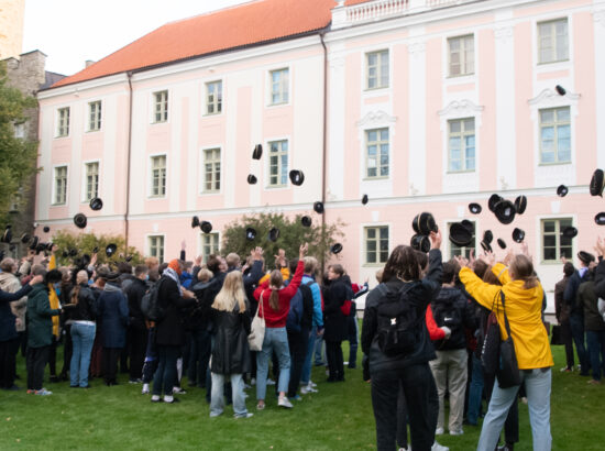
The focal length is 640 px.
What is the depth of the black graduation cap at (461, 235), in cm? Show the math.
Edges: (463, 221), (463, 247)
Physical size ≈ 30.2 cm
Size in pixels = 247 − 221 = 26 px
Distance = focal length × physical size ÷ size in pixels = 640 × 30.2 ÷ 26 = 743.4 cm
